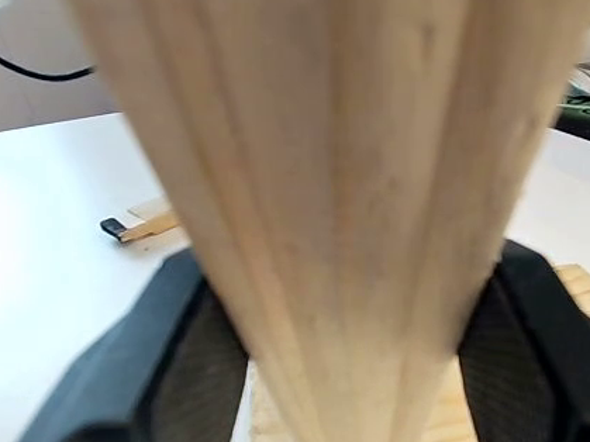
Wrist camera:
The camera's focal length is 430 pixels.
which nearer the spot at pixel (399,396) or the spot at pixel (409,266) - the spot at pixel (409,266)
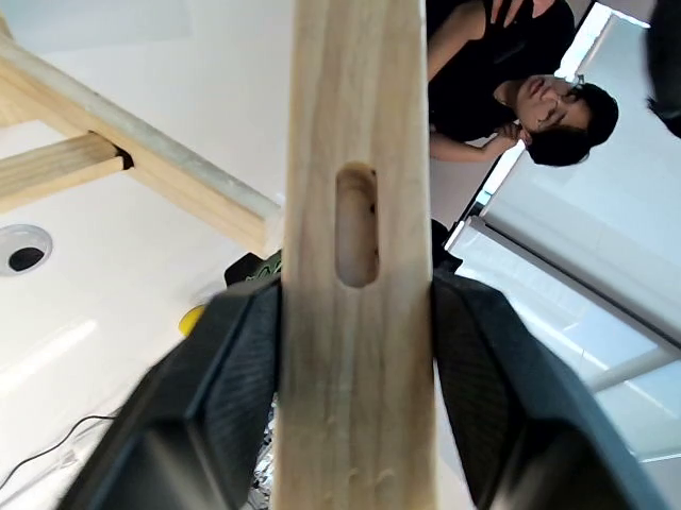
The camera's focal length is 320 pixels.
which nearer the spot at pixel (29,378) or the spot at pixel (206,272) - the spot at pixel (29,378)
